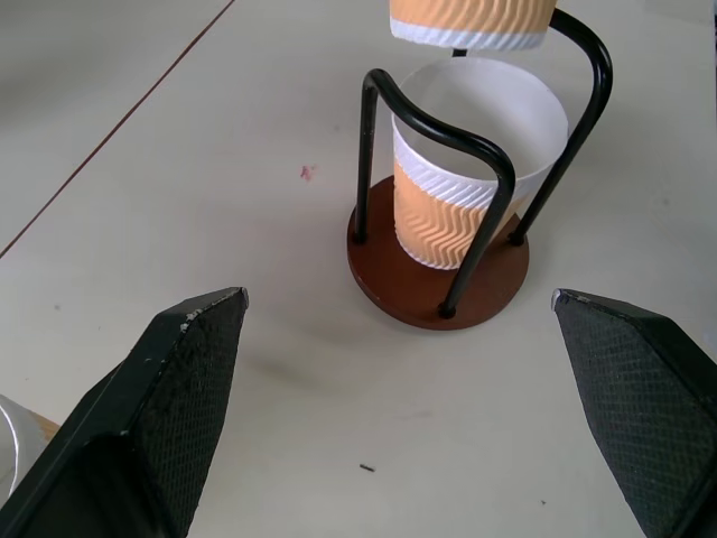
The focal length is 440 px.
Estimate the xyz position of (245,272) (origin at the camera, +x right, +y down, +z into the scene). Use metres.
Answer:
(-0.061, 0.001, 0.242)

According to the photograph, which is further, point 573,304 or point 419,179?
point 419,179

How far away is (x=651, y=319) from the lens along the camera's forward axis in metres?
0.074

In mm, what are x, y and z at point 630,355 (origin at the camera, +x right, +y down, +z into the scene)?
(46, 15, 74)

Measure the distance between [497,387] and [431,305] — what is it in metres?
0.052

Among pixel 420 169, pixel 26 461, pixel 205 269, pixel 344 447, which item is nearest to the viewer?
pixel 26 461

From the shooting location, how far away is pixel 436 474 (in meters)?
0.198

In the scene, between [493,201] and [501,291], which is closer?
[493,201]

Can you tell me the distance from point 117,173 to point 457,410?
243 millimetres

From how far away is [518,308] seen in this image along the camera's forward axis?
9.40 inches

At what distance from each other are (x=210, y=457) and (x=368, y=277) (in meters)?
0.163

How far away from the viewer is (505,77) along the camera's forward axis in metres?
0.194

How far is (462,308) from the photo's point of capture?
22.9cm

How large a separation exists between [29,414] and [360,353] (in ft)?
0.444

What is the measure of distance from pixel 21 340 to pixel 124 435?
21.7 centimetres

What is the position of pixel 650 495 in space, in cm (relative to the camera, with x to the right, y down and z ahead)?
(4.7, 3.6, 7.0)

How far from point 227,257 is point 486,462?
16.8 centimetres

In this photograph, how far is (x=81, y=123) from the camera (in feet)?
0.952

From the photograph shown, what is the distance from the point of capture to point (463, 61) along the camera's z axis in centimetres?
19.4

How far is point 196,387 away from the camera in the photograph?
0.072 meters

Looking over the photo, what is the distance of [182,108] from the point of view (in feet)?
0.983

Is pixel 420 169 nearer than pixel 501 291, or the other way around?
pixel 420 169

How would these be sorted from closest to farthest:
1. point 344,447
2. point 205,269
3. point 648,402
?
point 648,402 < point 344,447 < point 205,269
